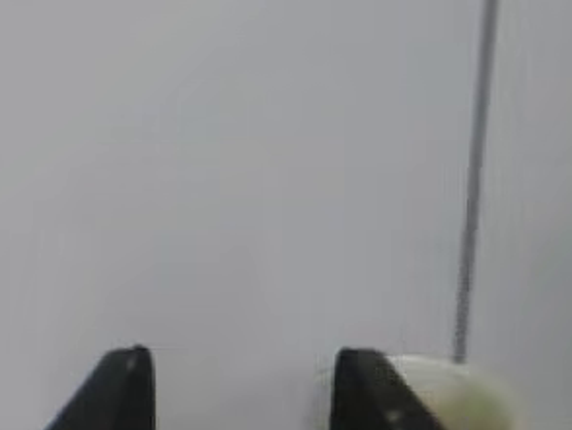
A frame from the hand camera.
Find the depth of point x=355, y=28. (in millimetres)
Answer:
It's roughly 455 millimetres from the lens.
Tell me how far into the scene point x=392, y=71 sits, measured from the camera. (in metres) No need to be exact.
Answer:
The depth is 0.46 metres.
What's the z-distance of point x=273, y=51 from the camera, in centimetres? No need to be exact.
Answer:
I'd say 46 centimetres.
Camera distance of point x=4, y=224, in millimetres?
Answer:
About 494 millimetres.
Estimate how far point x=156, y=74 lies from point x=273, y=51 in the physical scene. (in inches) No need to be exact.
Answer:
Roughly 2 inches in a straight line.
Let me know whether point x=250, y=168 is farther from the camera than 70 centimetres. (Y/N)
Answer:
N
